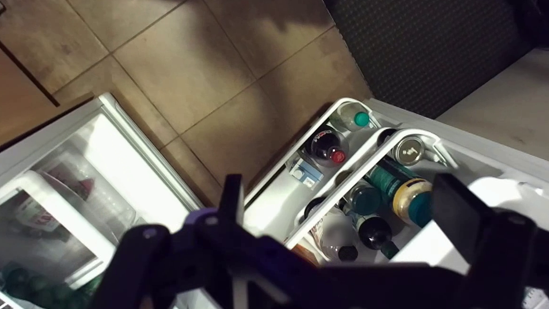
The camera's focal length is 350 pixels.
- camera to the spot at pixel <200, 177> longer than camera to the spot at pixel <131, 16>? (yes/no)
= yes
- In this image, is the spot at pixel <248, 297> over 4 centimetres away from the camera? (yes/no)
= yes
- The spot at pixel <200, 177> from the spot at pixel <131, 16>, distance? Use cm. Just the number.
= 60.3
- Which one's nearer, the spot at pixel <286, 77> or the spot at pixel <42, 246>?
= spot at pixel <42, 246>
